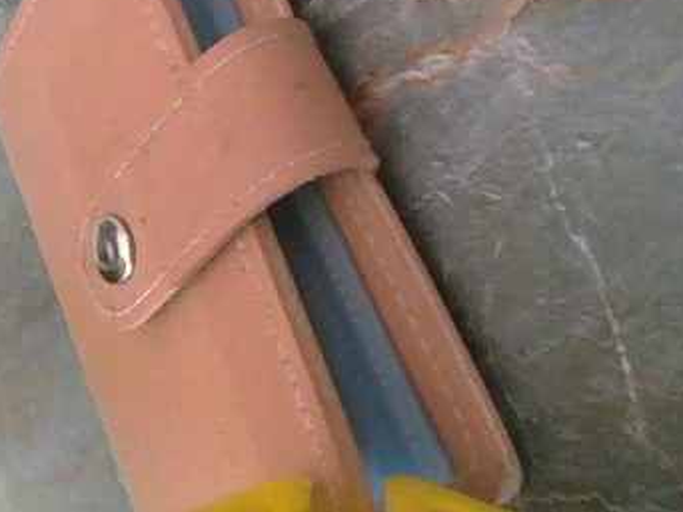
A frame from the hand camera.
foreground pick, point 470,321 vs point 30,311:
Point 470,321
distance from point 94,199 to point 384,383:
6 centimetres
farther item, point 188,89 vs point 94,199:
Point 94,199
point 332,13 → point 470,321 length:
4 centimetres
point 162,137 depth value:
10 centimetres
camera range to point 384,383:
9 centimetres
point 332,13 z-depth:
10 centimetres
